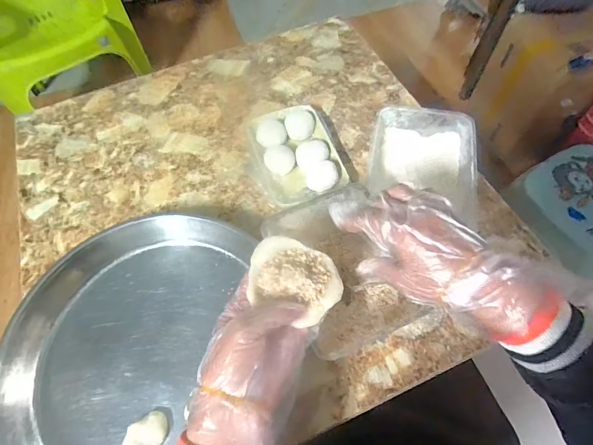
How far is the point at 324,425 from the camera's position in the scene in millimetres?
394

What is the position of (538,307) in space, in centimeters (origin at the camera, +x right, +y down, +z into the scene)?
(17.1, 6.0, 24.6)

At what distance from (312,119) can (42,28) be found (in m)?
1.134

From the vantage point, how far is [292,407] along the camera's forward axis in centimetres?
40.4

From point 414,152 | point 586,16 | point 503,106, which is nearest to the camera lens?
point 414,152

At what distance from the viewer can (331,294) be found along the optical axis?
0.309 metres

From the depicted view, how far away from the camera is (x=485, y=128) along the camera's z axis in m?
1.173

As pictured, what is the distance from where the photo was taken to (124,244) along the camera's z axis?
493 mm

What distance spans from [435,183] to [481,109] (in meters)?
0.841

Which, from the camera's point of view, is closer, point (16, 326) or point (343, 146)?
point (16, 326)

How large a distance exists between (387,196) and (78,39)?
4.344ft

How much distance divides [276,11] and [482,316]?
6.853ft

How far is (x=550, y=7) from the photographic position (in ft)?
2.927

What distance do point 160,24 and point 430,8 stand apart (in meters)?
1.253

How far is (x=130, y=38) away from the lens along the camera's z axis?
1166mm

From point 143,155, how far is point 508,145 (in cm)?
108.2

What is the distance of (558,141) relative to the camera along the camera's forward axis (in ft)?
3.289

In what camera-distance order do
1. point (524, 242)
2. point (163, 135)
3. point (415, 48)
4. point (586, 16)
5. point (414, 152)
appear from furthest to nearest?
point (415, 48) → point (586, 16) → point (163, 135) → point (414, 152) → point (524, 242)

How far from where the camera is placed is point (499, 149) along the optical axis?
114.3cm

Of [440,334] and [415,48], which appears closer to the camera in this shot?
[440,334]

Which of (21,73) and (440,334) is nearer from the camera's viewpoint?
(440,334)

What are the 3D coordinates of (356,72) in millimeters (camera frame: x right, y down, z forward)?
(116, -291, 673)

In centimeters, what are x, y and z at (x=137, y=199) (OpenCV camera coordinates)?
(-25.6, -3.8, 55.9)
